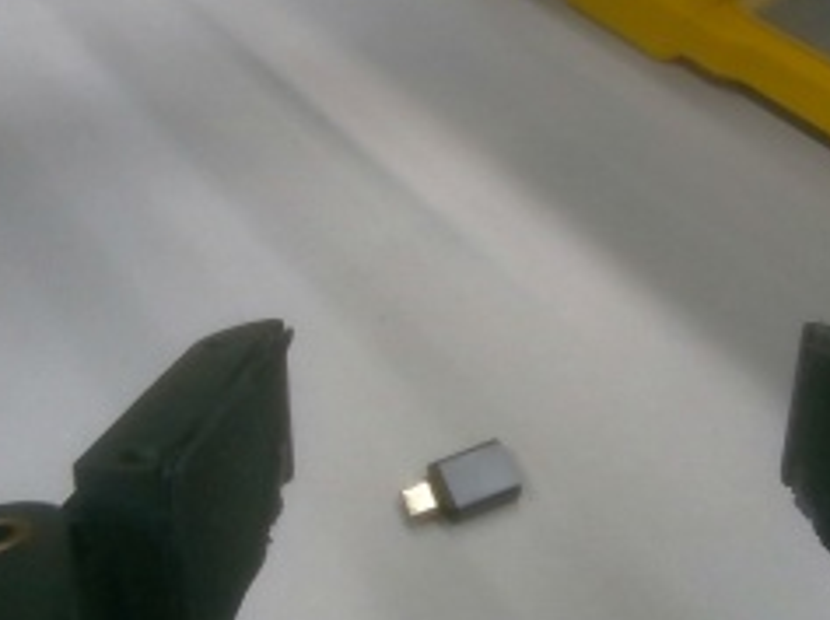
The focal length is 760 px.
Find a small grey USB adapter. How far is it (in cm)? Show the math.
Position in the image: (471, 481)
Edge pixels: (409, 506), (516, 464)
Span in pixels = √((516 - 409)² + (506 - 464)²) = 115 px
Physical span ≈ 2.8 cm
Depth = focal length · physical span / span in pixels = 760 · 2.8 / 115 = 18.5 cm
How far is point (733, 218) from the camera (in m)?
0.237
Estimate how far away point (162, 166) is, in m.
0.246
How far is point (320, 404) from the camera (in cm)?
19.8
